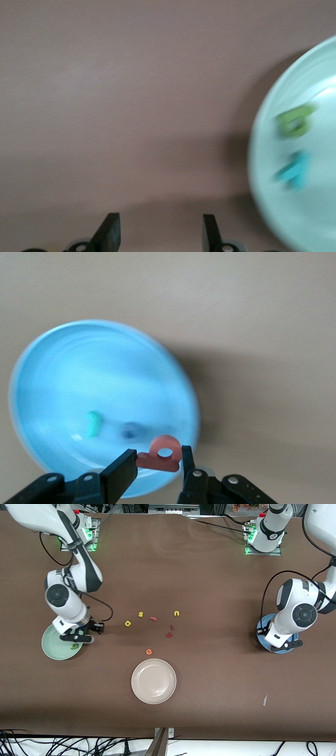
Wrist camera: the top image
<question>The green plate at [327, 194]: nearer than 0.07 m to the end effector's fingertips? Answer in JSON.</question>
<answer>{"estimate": false}</answer>
